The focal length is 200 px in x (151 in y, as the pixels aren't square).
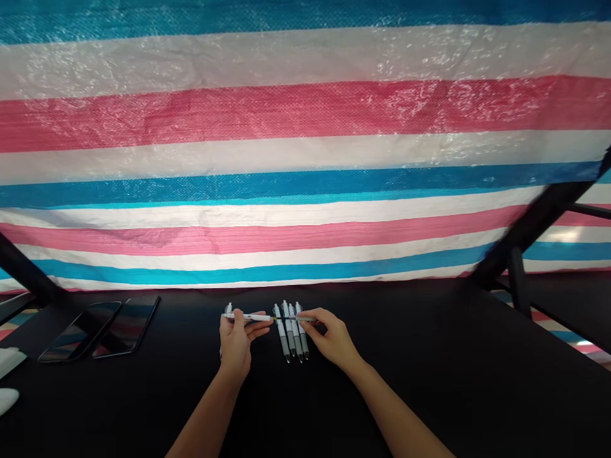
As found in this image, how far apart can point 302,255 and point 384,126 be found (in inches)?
11.87

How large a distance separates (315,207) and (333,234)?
8.8 cm

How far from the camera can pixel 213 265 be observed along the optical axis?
38.7 centimetres

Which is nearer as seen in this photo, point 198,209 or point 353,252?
point 198,209

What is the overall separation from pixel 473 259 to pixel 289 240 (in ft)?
1.688

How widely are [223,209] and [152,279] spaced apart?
30.6 centimetres

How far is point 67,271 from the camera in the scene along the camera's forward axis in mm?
404

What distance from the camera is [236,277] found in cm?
43.8

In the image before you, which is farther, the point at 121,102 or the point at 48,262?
the point at 48,262

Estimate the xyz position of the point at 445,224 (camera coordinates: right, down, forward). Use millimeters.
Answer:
(281, -11, 464)

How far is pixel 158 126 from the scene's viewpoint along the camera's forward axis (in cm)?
23.6

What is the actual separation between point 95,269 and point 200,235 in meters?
0.319

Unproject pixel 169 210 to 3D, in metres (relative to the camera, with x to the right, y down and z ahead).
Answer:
(-0.246, -0.044, 0.328)

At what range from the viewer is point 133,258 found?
1.171ft

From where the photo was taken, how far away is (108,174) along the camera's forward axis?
0.258m

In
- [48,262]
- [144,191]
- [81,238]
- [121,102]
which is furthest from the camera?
[48,262]

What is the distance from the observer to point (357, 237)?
1.392ft

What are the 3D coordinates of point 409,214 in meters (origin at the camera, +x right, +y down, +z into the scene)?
(0.190, -0.036, 0.412)

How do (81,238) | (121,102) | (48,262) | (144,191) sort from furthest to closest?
1. (48,262)
2. (81,238)
3. (144,191)
4. (121,102)

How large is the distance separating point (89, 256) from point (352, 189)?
55.1cm

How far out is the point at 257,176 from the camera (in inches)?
11.49

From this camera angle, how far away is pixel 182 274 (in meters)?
0.408

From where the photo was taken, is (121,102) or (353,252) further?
(353,252)
